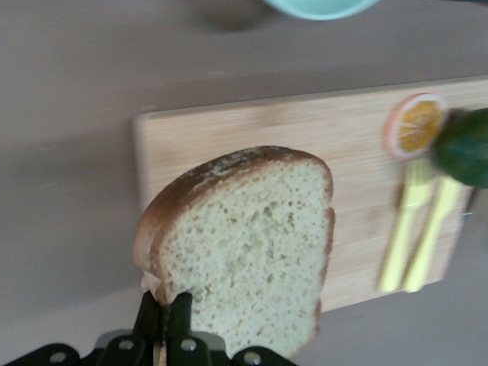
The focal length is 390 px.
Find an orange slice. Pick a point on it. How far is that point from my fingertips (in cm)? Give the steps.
Where the fingertips would meet: pixel (169, 316), depth ≈ 16.4 cm
Orange slice: pixel (415, 124), depth ≈ 32.3 cm
Ahead = object depth - fingertip depth = 32.3 - 16.4 = 15.9 cm
Right of the fingertips ≈ 19.6 cm
Down from the fingertips ≈ -10.3 cm
Distance = √(ahead² + right² + down²) = √(15.9² + 19.6² + (-10.3)²) = 27.3 cm
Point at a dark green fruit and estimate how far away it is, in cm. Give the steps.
Location: (473, 146)
Edge pixels: (472, 111), (472, 185)
Size in pixels = 185 - 111 = 74 px
Actual size ≈ 6.0 cm
Depth = focal length · actual size / size in pixels = 390 · 6.0 / 74 = 31.6 cm
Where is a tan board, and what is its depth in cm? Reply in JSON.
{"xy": [337, 126], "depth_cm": 30.9}
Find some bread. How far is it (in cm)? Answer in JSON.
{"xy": [235, 234], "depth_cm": 15.8}
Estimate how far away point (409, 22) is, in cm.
30.0
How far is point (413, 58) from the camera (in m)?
0.316
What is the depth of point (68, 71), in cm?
25.0
